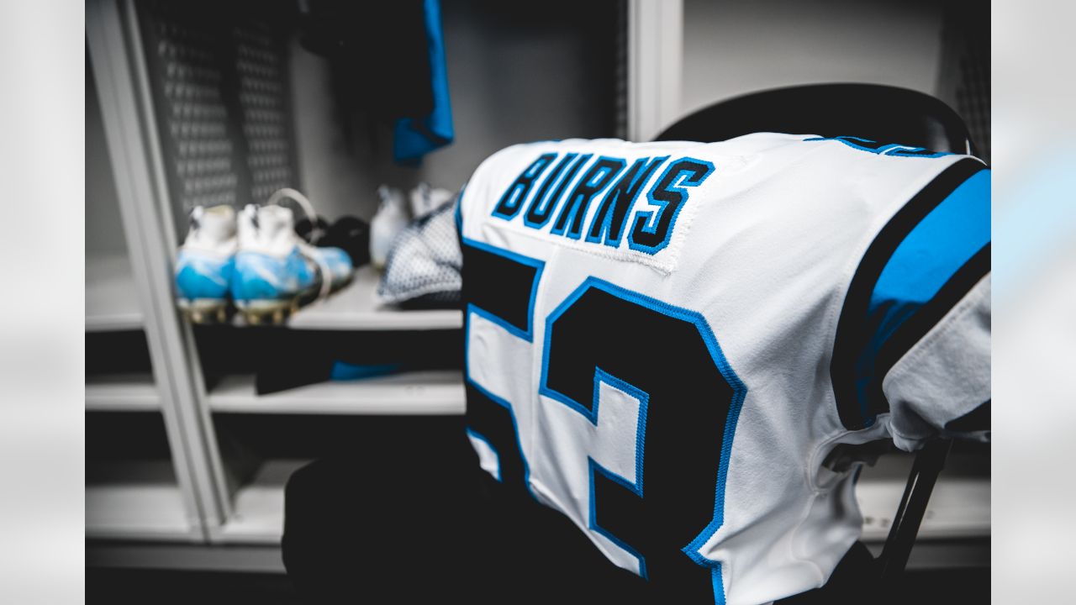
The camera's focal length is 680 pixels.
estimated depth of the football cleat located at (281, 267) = 1112 millimetres
